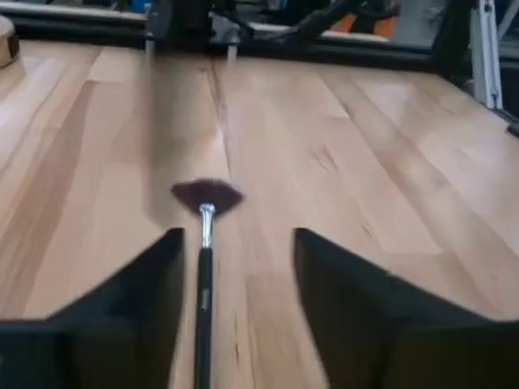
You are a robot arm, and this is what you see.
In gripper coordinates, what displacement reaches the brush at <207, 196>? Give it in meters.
left 0.010; down 0.044; forward 0.148
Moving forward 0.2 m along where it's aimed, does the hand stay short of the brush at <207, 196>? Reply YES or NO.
NO
